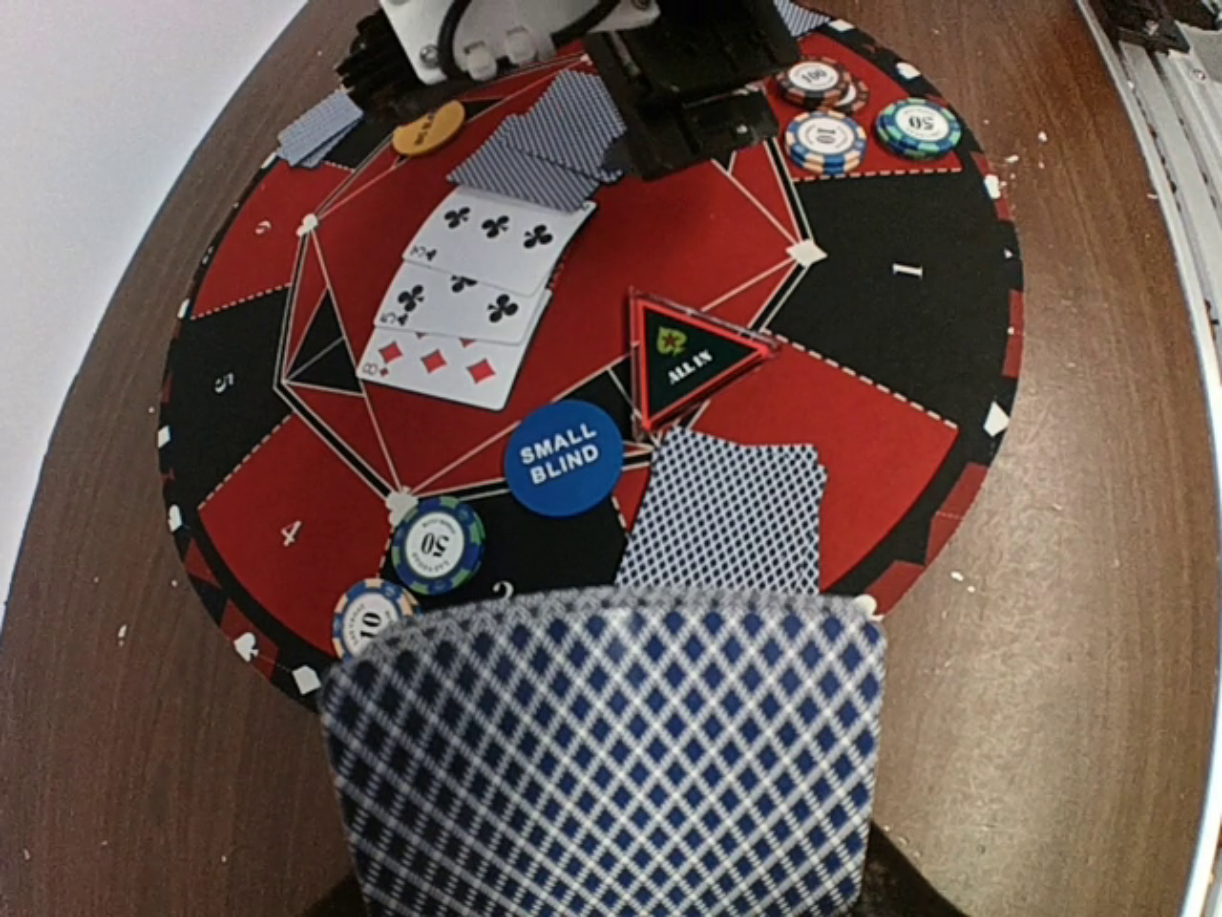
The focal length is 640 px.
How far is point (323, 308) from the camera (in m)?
0.311
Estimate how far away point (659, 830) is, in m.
0.061
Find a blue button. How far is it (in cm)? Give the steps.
Pixel: (566, 449)
Opposite edges: (505, 459), (623, 459)
Apparent span = 623 - 505 = 118 px
Physical span ≈ 4.8 cm
Distance from the camera = focal length · physical span / apparent span = 640 · 4.8 / 118 = 26.0 cm
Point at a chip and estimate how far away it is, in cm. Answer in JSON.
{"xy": [440, 539], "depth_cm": 24.6}
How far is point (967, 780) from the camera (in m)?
0.187
